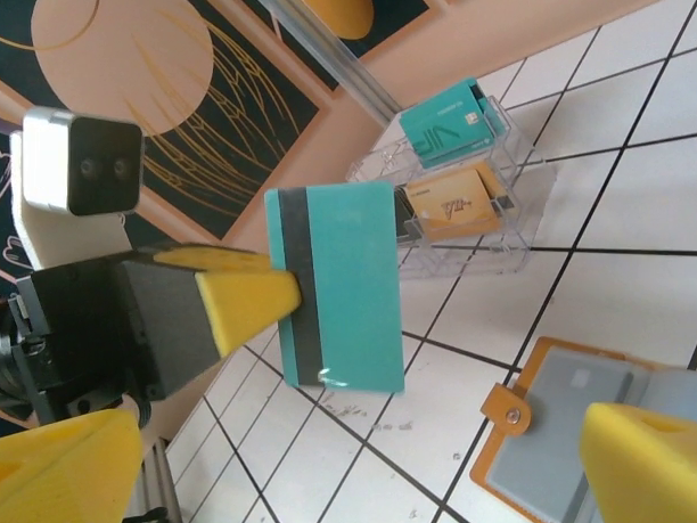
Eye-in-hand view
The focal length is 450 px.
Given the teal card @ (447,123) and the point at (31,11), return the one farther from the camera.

the point at (31,11)

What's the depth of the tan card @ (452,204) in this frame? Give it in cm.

39.2cm

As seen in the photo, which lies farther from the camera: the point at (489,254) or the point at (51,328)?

the point at (489,254)

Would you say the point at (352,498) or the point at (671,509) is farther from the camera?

the point at (352,498)

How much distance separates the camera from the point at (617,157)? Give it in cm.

35.2cm

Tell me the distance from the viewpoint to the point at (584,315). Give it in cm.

28.9cm

